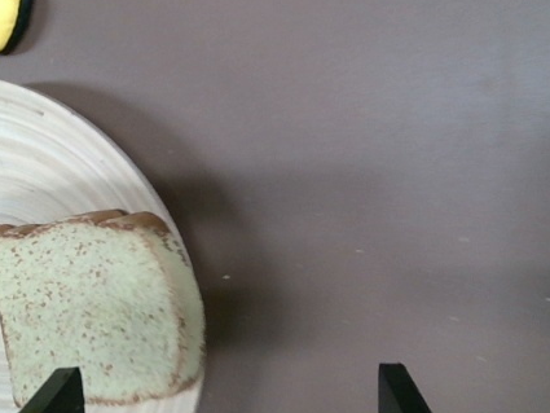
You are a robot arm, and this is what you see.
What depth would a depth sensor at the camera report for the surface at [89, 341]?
29.4 cm

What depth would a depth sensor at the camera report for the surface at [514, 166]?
28.0 cm

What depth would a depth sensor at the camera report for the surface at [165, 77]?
30.6 cm

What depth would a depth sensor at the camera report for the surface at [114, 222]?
27.9 cm

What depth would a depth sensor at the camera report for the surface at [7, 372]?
33.5 cm

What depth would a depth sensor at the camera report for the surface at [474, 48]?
27.6 cm

